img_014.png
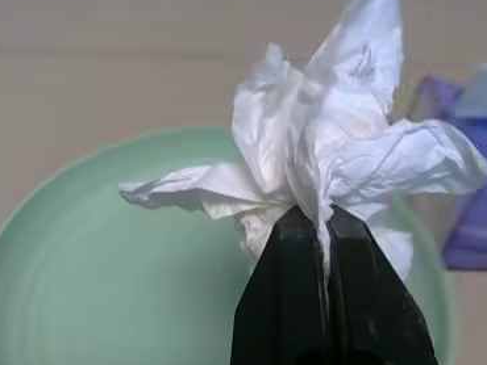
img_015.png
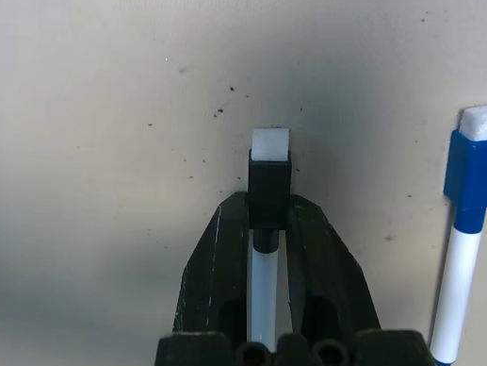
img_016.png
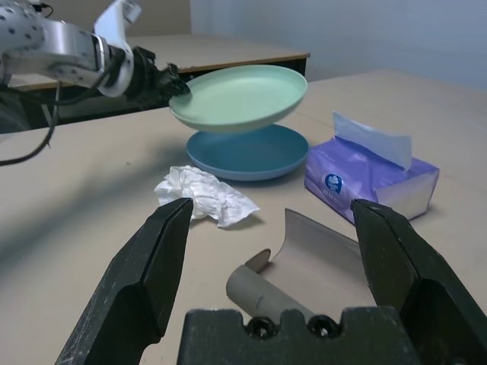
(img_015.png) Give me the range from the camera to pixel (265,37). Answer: 95 millimeters
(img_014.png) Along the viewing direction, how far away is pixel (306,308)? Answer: 86 millimeters
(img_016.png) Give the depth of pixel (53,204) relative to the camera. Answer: 361 millimeters
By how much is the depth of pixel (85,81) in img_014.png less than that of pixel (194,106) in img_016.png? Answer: 87 millimeters
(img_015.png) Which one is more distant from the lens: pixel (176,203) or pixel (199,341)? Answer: pixel (176,203)
